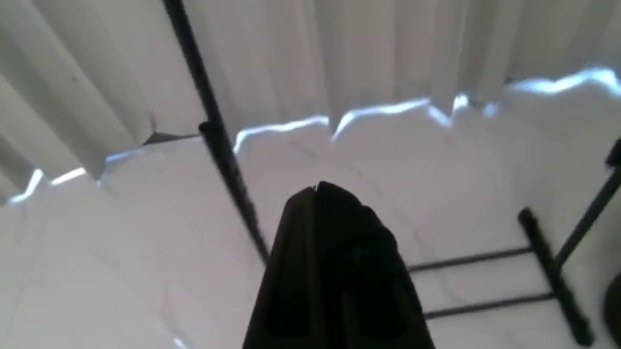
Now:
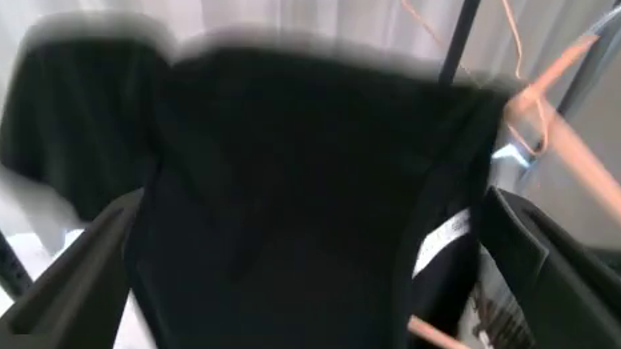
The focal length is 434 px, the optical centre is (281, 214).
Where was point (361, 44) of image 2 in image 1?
out of view
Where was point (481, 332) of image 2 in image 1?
out of view
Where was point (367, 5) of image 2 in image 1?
out of view
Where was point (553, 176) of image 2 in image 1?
out of view
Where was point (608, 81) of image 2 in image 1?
out of view
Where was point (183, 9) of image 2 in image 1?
out of view
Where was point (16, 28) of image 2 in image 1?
out of view
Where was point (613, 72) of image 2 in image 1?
out of view
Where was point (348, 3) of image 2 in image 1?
out of view
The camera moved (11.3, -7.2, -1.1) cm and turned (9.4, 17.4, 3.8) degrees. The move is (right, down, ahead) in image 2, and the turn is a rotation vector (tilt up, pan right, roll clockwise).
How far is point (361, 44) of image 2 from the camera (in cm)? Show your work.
Same point in image 1: out of view, so can't triangulate
Depth by eye: about 137.7 cm
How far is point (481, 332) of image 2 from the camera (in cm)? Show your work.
Same point in image 1: out of view, so can't triangulate
Depth by eye: about 83.8 cm
